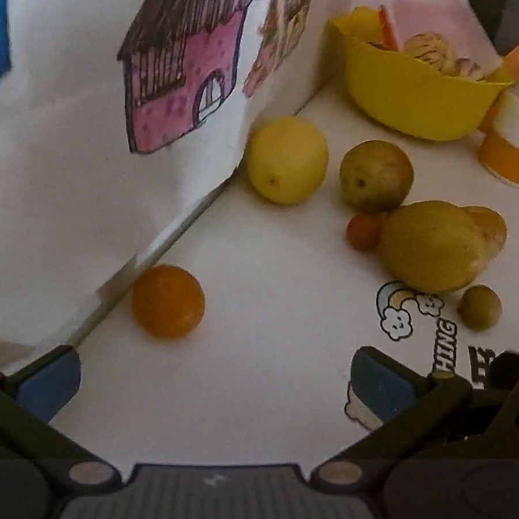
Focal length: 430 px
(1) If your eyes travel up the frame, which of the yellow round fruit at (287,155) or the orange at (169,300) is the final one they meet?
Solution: the yellow round fruit
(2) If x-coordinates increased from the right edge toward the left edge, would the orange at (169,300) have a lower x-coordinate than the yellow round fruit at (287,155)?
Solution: no
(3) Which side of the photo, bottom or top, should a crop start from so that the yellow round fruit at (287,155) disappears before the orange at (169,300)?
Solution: top
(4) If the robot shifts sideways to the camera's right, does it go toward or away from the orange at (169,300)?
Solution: away from
